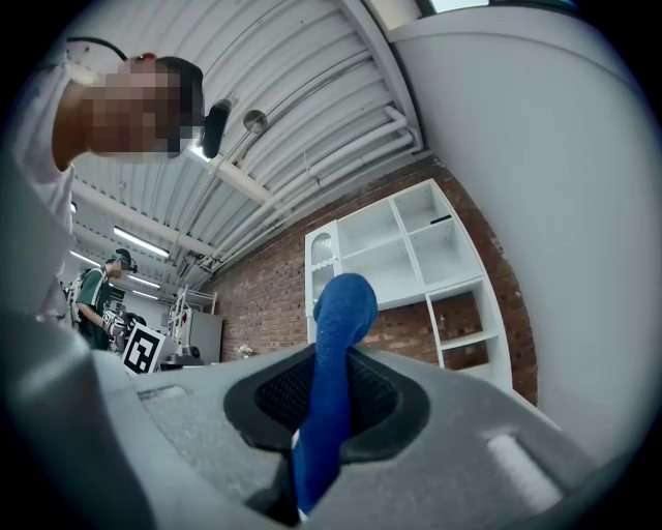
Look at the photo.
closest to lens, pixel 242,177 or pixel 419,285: pixel 419,285
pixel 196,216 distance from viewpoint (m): 2.1
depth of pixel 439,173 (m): 1.1
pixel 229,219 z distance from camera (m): 2.2
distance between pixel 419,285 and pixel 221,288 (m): 3.3
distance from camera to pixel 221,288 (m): 2.7
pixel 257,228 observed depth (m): 2.0
